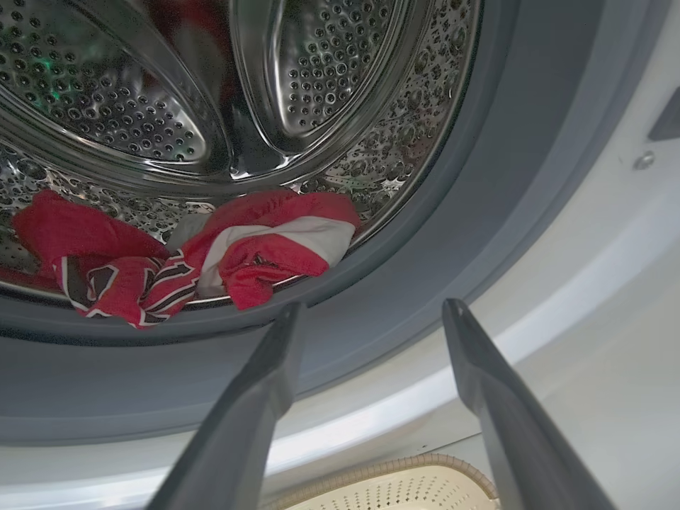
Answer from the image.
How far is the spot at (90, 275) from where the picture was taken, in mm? 220 mm or so.
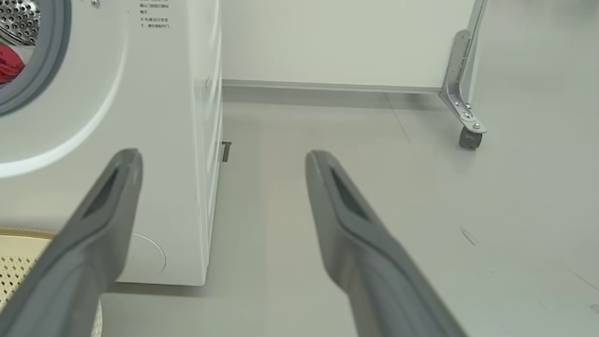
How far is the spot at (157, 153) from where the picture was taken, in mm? 459 mm or so.
